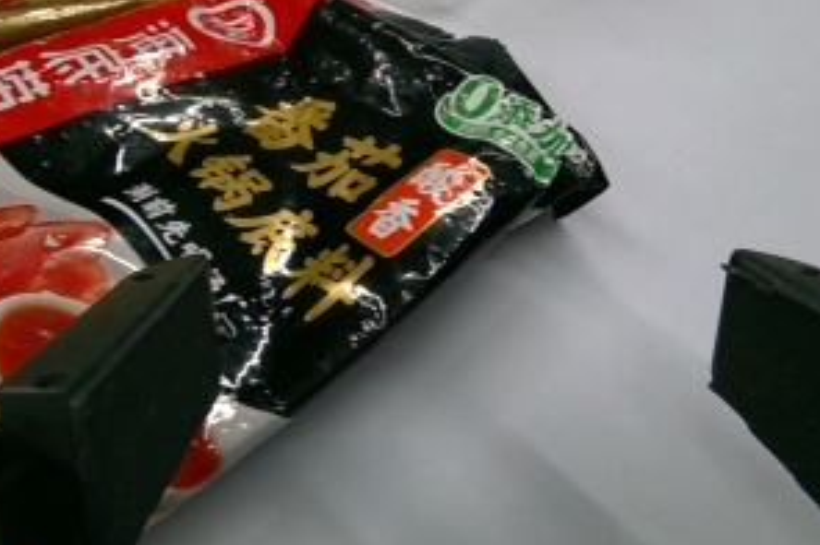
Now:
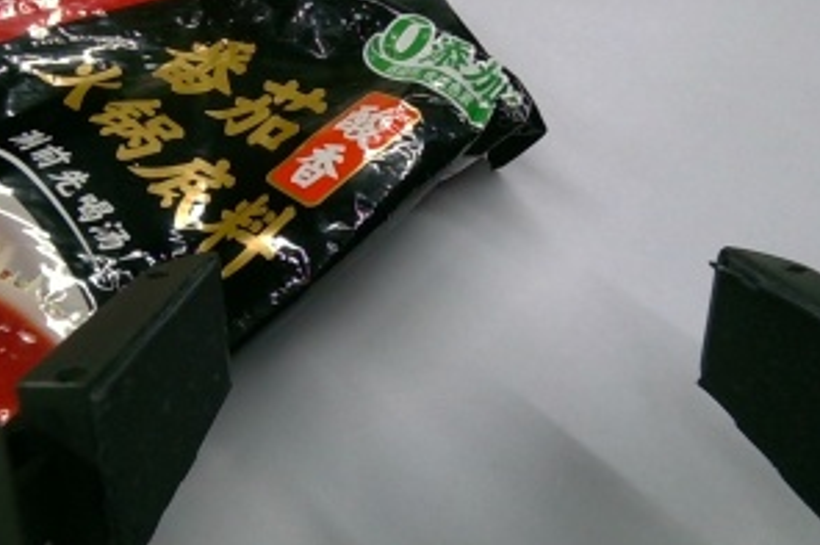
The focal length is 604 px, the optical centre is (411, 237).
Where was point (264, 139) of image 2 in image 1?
[344, 192]
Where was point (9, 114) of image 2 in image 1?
[123, 169]
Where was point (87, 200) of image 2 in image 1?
[188, 248]
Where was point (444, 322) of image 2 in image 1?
[509, 367]
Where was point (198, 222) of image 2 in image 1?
[284, 269]
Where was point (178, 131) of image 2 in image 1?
[267, 184]
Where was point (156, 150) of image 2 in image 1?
[247, 202]
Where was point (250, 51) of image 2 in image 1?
[331, 109]
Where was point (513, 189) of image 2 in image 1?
[576, 240]
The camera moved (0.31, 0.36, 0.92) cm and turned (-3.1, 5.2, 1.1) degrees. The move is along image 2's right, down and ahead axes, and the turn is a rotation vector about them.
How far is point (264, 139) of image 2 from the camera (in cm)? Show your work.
In image 1: (344, 192)
Lens distortion: small
Corrected for the turn = (344, 192) rotated by (3.1, -5.2, -1.1) degrees = (286, 160)
Parallax in x = 286 − 264 = 22 px
Pixels from centre = 286 − 411 = -125 px
Depth = (focal length × move right − pixels from centre × move ahead) ÷ parallax = (604 × 0.31 − (-125) × 0.92) ÷ 22 = (187.24 − (-115)) ÷ 22 = 302.24 ÷ 22 = 13.7 cm
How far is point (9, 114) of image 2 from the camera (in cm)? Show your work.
In image 1: (123, 169)
Lens distortion: small
Corrected for the turn = (123, 169) rotated by (3.1, -5.2, -1.1) degrees = (48, 138)
Parallax in x = 48 − 9 = 39 px
Pixels from centre = 48 − 411 = -363 px
Depth = (focal length × move right − pixels from centre × move ahead) ÷ parallax = (604 × 0.31 − (-363) × 0.92) ÷ 39 = (187.24 − (-333.96)) ÷ 39 = 521.2 ÷ 39 = 13.4 cm
